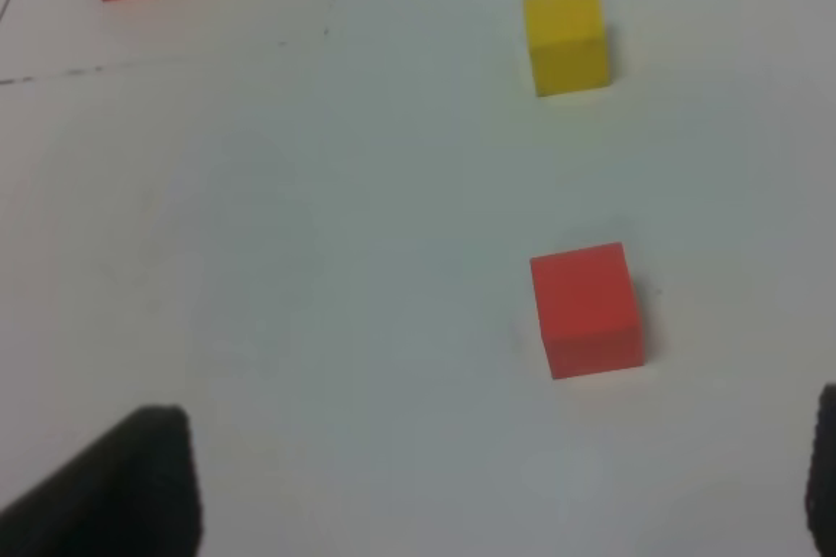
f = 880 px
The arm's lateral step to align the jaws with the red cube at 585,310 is 5.4 centimetres right.
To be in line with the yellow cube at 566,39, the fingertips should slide 6.0 centimetres right.
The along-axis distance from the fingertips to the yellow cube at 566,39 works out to 35.4 centimetres.
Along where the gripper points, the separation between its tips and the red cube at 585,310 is 22.1 centimetres.
